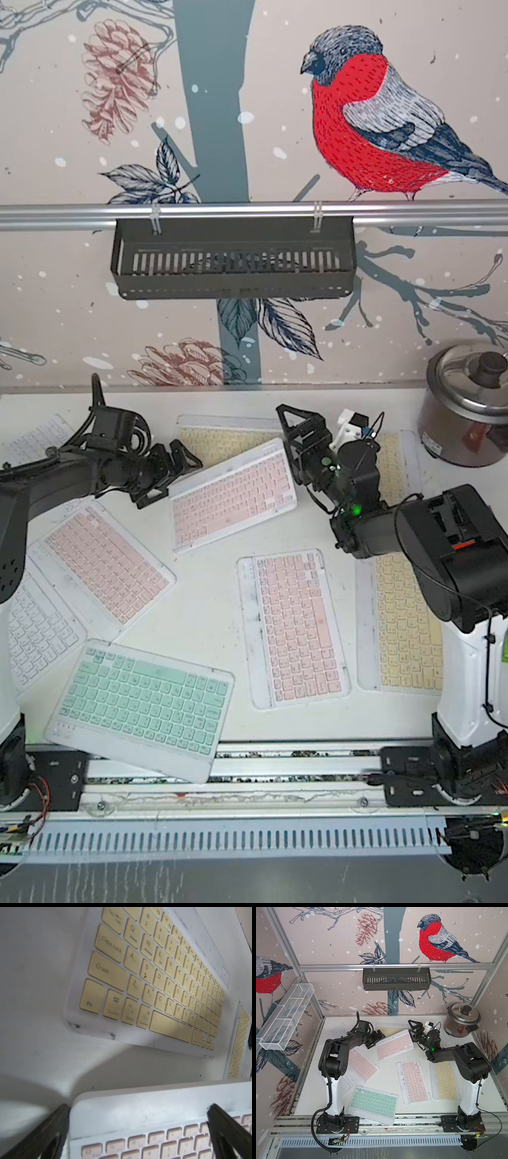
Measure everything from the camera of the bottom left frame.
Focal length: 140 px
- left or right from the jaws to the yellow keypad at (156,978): Right.
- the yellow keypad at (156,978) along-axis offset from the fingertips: 73 mm.
